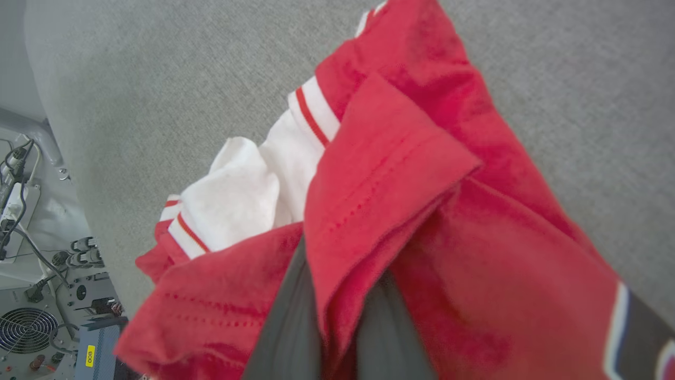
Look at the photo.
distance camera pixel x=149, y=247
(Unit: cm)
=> 15.1 centimetres
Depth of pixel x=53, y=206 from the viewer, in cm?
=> 69.0 centimetres
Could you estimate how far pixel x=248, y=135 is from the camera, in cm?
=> 13.7 centimetres
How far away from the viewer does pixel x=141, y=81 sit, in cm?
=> 17.1 centimetres
